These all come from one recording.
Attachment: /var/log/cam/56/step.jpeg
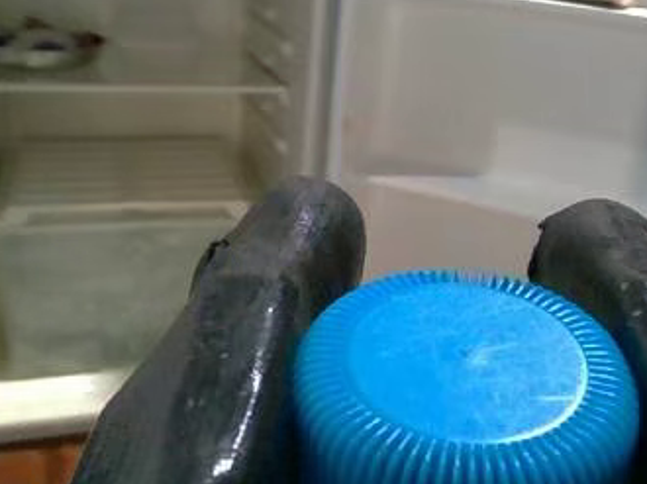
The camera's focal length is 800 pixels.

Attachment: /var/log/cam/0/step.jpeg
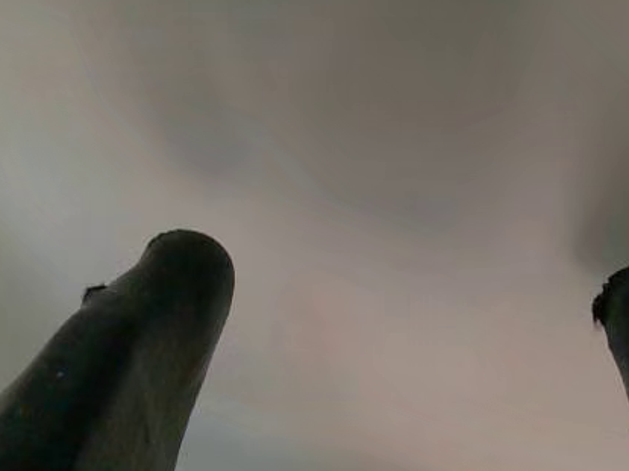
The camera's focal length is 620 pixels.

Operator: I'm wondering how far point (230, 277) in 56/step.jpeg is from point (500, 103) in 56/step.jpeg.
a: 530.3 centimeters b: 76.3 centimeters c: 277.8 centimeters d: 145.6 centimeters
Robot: b
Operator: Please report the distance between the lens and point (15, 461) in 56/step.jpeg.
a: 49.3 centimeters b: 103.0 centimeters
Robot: b
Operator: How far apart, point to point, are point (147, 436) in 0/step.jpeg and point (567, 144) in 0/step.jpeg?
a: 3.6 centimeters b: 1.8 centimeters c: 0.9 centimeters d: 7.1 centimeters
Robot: d
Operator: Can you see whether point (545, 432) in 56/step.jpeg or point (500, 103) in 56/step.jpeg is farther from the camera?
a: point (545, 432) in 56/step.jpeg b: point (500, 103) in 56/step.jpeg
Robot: b
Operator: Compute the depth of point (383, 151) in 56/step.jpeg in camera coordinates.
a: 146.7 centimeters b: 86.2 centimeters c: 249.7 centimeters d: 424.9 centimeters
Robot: b
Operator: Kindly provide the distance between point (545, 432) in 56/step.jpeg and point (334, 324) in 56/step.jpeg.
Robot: 2.1 centimeters
